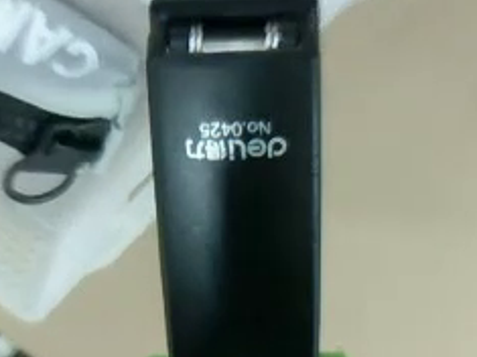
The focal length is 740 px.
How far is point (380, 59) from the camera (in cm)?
42.9
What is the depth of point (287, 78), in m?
0.108
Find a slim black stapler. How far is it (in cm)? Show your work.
Pixel: (234, 242)
Edges: (162, 275), (320, 272)
Span in the image = √((320 - 162)² + (275 - 272)²) = 158 px
True span ≈ 2.6 cm
Depth = focal length · true span / span in the image = 740 · 2.6 / 158 = 12.2 cm
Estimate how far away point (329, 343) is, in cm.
53.7
